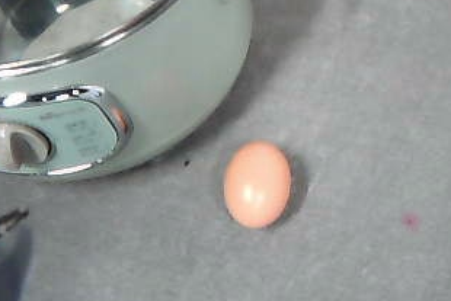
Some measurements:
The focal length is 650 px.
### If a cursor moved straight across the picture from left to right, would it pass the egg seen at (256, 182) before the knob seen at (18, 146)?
no

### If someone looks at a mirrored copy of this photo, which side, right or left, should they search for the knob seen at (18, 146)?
right

